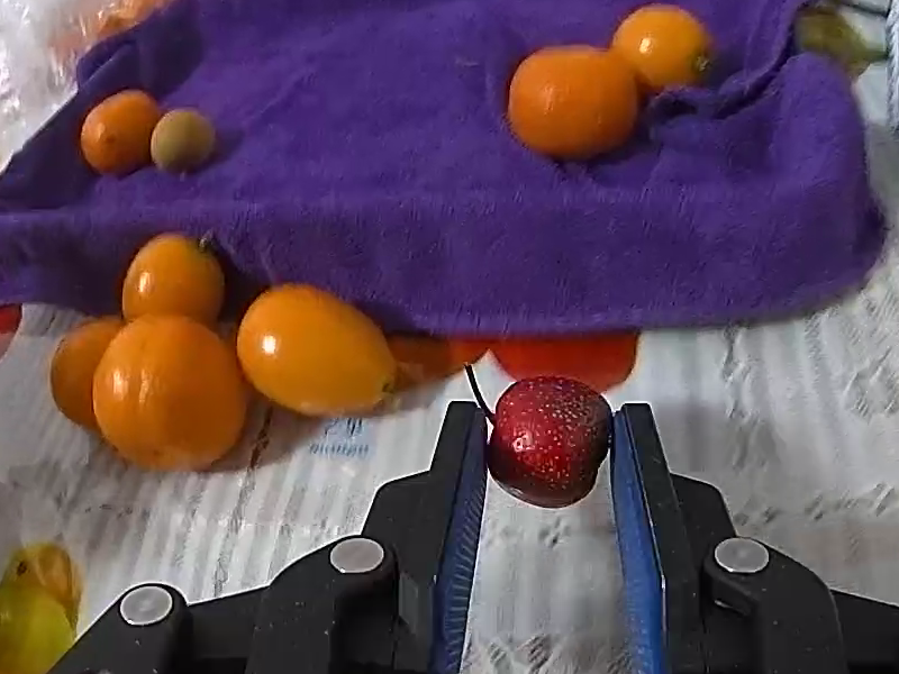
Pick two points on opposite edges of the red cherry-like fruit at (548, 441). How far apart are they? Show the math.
Actual size ≈ 2.2 cm
Endpoints: (545, 508), (552, 379)
Apparent size = √((552 − 545)² + (508 − 379)²) = 129 px
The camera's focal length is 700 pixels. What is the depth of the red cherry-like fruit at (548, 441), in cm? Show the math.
Distance = focal length × actual size / apparent size = 700 × 2.2 / 129 = 11.9 cm
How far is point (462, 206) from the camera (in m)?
0.161
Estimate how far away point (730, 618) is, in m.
0.072
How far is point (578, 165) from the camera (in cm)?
21.0
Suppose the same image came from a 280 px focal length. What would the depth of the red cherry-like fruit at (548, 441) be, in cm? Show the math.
Distance = focal length × actual size / apparent size = 280 × 2.2 / 129 = 4.8 cm
